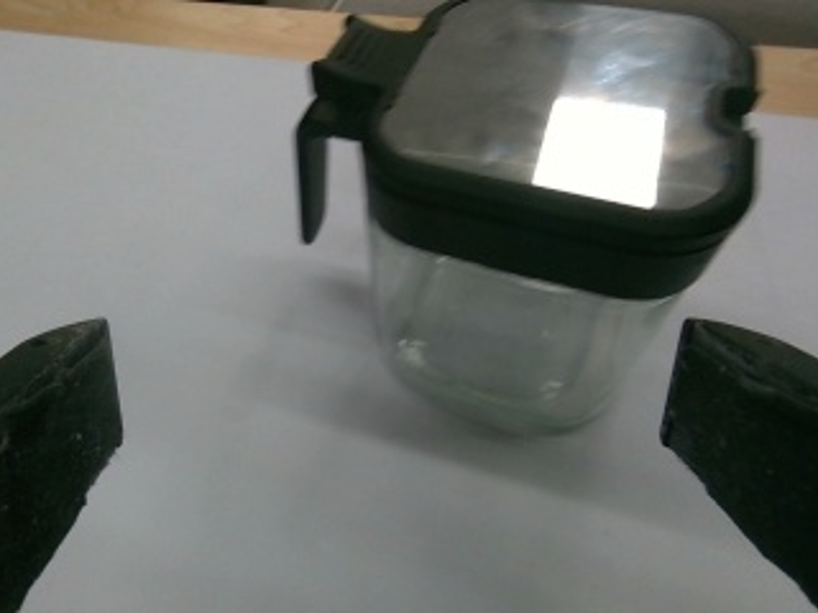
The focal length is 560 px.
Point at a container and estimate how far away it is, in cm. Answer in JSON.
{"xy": [543, 116], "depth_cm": 11.7}
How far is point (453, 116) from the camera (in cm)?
11.8
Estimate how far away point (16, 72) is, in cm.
31.4
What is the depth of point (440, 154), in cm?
11.1
